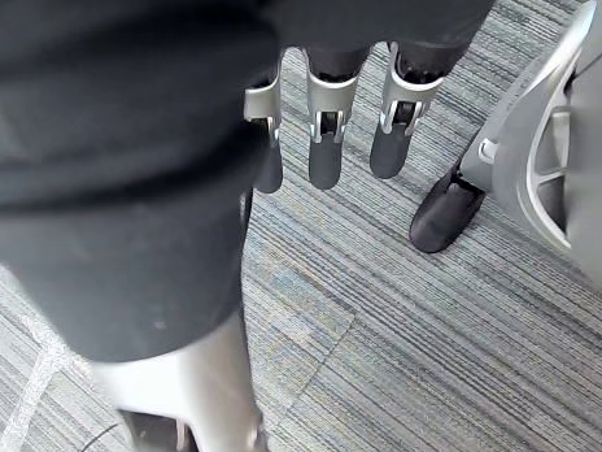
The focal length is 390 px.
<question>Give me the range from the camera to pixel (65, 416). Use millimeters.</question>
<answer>733</answer>
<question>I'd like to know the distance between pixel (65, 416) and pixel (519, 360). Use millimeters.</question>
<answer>828</answer>
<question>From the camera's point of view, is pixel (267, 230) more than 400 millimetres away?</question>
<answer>Yep</answer>
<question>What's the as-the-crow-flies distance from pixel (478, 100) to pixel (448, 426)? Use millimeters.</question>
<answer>458</answer>
